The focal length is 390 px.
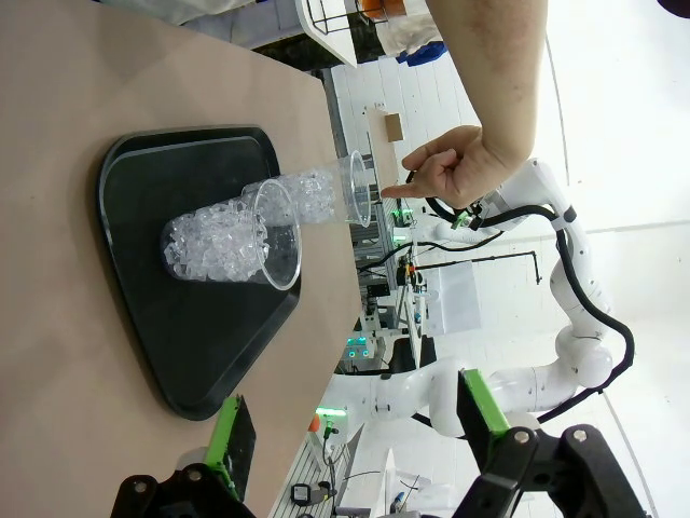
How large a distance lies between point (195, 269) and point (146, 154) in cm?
11.3

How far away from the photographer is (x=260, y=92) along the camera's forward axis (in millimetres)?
528

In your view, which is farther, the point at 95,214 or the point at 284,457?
the point at 284,457

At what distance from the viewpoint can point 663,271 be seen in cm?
342.6

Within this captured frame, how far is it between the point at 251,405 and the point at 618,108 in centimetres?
430.0

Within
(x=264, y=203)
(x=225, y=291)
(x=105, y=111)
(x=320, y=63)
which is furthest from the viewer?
(x=320, y=63)

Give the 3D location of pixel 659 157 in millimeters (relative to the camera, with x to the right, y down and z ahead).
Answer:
(3235, -1300, 3052)

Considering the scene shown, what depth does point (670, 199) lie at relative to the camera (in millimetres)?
3154

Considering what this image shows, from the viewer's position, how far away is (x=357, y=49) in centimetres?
203.2

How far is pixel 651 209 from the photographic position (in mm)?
3281

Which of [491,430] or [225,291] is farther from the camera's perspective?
[225,291]

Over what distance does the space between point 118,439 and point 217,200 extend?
0.272 meters

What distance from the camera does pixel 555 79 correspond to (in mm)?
3177

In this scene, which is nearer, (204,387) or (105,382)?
(105,382)

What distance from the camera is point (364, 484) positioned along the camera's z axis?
275.2 centimetres

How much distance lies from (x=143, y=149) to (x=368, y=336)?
8.860ft

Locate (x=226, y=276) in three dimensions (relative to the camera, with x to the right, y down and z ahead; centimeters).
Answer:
(-10.6, -0.3, 31.5)

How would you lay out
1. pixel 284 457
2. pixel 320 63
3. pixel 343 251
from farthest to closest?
pixel 320 63 → pixel 343 251 → pixel 284 457

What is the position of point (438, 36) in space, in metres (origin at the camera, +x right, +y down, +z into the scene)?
(0.478, -1.369, 1.857)

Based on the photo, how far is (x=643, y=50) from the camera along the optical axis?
268.9 centimetres

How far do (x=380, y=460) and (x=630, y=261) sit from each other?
11.073 ft

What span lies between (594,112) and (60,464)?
4.389m

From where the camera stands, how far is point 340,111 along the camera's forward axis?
4034mm
